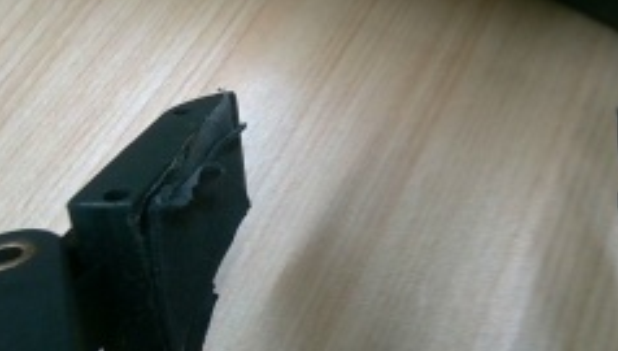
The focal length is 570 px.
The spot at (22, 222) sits 133 millimeters from the camera.
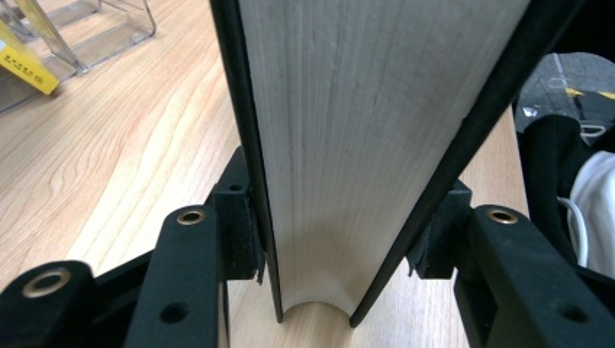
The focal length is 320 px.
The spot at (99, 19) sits 334 millimeters from the camera.
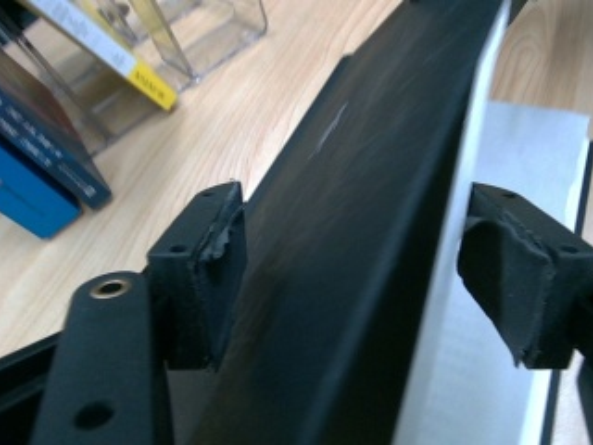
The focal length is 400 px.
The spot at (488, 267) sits 82 millimeters from the camera.
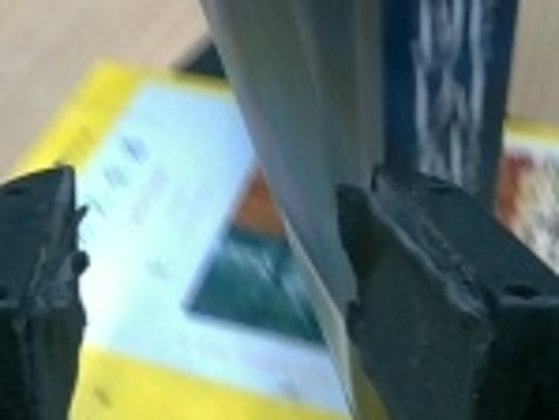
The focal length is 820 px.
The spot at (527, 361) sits 75 millimeters from the camera.
